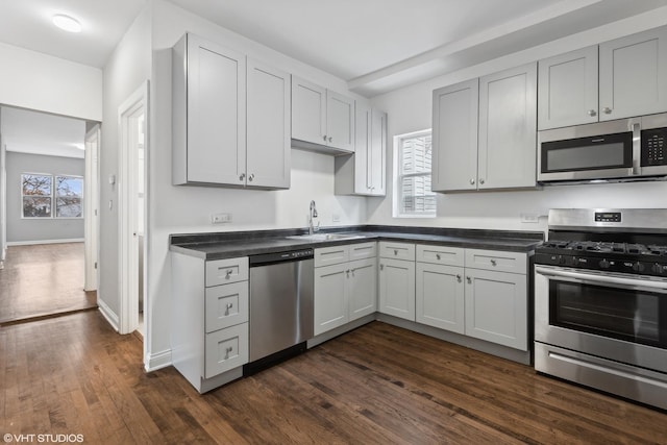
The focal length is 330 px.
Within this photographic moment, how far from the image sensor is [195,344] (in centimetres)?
223

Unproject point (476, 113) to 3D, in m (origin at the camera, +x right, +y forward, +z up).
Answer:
(1.34, 3.08, 1.02)

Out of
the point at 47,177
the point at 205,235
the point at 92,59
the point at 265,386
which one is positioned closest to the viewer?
the point at 265,386

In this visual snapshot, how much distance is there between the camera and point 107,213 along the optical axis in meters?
3.55

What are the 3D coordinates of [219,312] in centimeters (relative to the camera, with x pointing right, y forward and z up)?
(-76, 221, -60)

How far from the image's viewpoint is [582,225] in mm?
2717

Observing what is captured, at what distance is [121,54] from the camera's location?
309 cm

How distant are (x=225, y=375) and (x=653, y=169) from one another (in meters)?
3.28

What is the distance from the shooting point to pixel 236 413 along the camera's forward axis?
1.97m

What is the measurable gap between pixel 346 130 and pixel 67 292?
4.42 m

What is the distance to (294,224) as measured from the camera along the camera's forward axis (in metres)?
3.57

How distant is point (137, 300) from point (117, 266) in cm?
39

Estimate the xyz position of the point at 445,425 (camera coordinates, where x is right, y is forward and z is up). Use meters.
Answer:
(0.63, 1.85, -1.14)

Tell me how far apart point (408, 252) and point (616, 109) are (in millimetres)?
1937

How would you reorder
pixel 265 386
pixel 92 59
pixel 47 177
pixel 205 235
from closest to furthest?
pixel 265 386 < pixel 205 235 < pixel 92 59 < pixel 47 177

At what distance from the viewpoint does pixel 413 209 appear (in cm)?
408

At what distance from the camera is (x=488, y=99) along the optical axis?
300cm

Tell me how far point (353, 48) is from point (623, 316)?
311cm

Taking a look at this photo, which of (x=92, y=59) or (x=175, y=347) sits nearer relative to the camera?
(x=175, y=347)

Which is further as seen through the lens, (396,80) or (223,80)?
(396,80)

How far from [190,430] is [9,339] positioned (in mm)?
2500

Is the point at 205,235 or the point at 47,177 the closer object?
the point at 205,235

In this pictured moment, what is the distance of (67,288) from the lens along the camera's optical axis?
4793 mm
